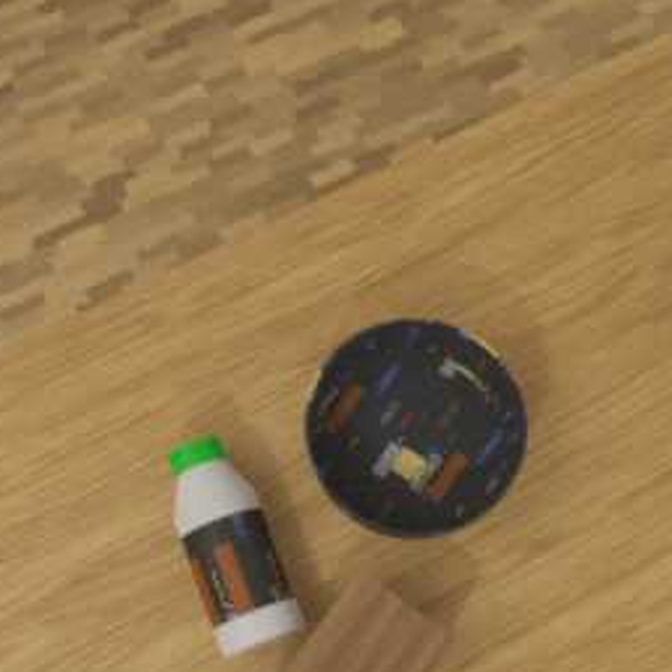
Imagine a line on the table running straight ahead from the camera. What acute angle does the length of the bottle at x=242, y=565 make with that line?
25°

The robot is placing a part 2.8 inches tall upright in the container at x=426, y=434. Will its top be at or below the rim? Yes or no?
No

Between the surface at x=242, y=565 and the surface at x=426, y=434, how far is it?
5.2 inches

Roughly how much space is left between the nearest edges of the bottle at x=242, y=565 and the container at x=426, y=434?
1.3 inches

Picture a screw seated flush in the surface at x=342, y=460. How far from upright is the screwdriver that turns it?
0°

